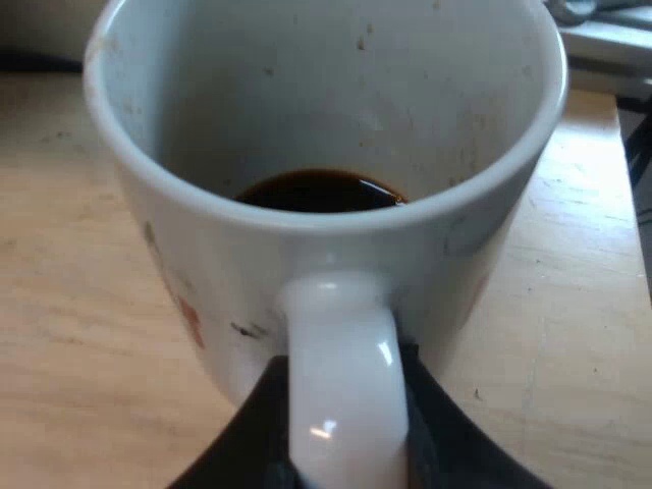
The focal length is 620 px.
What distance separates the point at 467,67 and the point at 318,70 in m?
0.04

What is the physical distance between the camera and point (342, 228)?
8.8cm

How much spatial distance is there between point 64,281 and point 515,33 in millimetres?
178

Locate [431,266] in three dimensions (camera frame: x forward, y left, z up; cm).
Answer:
(10.6, -1.6, -0.2)

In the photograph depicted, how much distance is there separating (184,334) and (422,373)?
0.15m

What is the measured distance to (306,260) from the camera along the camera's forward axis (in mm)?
93

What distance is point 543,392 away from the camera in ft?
0.77

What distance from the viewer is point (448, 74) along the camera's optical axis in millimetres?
145

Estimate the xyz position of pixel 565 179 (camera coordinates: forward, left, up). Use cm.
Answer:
(28.5, -10.5, 3.5)

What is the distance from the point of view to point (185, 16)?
131mm

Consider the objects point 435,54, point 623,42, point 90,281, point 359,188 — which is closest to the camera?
point 435,54

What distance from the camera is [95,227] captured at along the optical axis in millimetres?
240

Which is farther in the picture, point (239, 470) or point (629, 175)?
point (629, 175)

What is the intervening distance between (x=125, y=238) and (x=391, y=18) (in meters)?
0.14

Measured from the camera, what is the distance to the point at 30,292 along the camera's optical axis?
0.736 feet

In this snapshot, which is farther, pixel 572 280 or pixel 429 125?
pixel 572 280

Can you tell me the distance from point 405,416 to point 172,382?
14.8 centimetres

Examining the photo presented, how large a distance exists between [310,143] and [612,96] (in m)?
0.21

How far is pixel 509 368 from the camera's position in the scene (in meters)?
0.24

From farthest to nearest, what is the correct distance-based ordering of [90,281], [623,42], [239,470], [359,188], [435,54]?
1. [623,42]
2. [90,281]
3. [359,188]
4. [435,54]
5. [239,470]

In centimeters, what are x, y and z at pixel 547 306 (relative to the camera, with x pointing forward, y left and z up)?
(25.1, -8.5, -2.0)

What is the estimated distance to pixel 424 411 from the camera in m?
0.09
